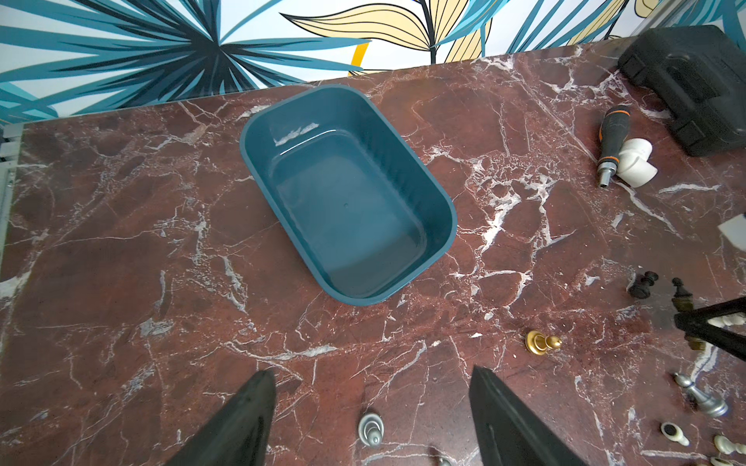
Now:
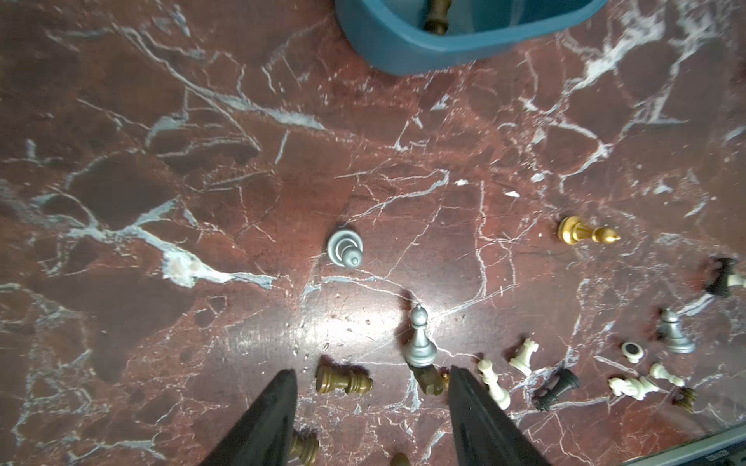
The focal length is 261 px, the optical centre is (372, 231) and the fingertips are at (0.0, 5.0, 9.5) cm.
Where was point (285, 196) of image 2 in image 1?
[322, 405]
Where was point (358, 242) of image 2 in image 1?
[378, 420]
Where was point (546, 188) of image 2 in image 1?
[499, 320]
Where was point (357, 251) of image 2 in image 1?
[376, 430]
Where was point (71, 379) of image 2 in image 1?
out of view
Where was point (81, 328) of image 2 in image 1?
out of view
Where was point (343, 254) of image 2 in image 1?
[368, 436]
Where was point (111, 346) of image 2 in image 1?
out of view
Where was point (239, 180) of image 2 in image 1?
[293, 405]
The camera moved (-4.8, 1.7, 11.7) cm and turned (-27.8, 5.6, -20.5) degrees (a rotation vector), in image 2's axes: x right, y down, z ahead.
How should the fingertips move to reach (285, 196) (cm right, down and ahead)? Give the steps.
In image 1: (322, 405)
Lens distortion: small, but non-square pixels can throw off triangulation
Depth by eye ≈ 17.4 cm
Right of the camera = (x − centre x) × depth / focal length = (285 − 372) × 17.4 / 261 = -5.8 cm
Down from the camera = (y − centre y) × depth / focal length = (196 − 231) × 17.4 / 261 = -2.3 cm
Offset = (right, down, depth) − fingertips = (-5.8, -2.3, 17.4) − (0.0, 5.0, 9.5) = (-5.8, -7.3, 7.9) cm
Between the fingers? no
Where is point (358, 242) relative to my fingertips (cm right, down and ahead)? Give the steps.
In image 1: (378, 420)
Lens distortion: small, but non-square pixels can throw off triangulation
Depth by eye ≈ 18.4 cm
Right of the camera = (x − centre x) × depth / focal length = (358 − 372) × 18.4 / 261 = -1.0 cm
Down from the camera = (y − centre y) × depth / focal length = (242 − 231) × 18.4 / 261 = 0.8 cm
Offset = (right, down, depth) − fingertips = (-1.0, 0.8, 18.4) − (0.0, 5.0, 9.5) = (-1.0, -4.2, 8.9) cm
Between the fingers? no
